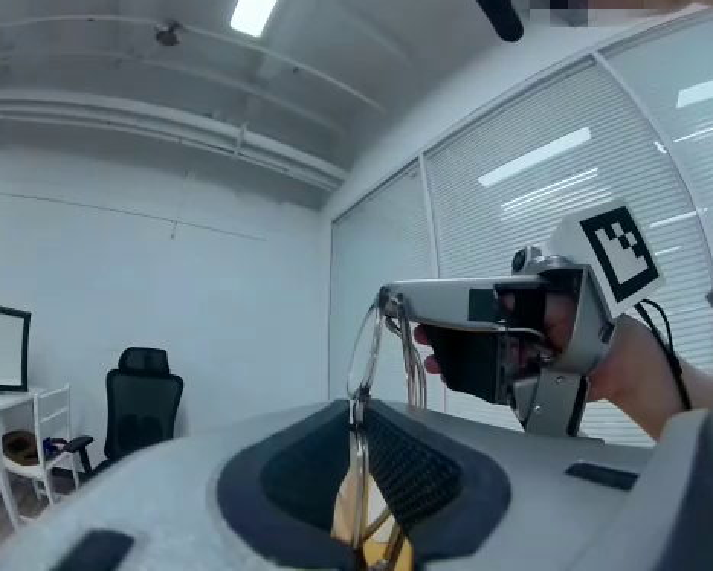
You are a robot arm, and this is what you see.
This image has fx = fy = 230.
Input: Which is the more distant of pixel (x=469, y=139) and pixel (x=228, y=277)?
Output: I think pixel (x=228, y=277).
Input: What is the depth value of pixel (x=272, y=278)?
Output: It's about 1.97 meters away.
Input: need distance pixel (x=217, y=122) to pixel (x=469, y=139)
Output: About 1.73 meters apart.
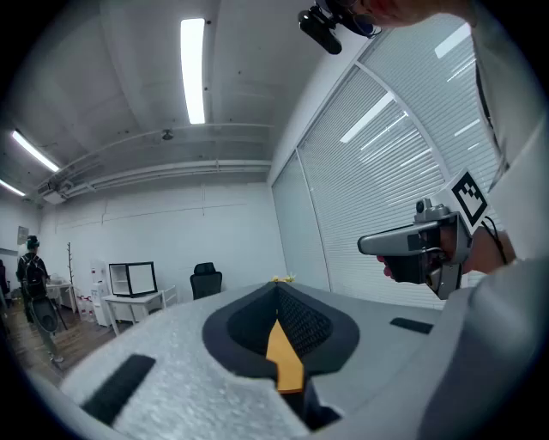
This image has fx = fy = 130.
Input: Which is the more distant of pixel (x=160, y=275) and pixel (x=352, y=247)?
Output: I think pixel (x=160, y=275).
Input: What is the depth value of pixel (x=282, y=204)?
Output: It's about 2.13 meters away.
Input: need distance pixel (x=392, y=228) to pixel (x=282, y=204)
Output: About 1.63 meters apart.
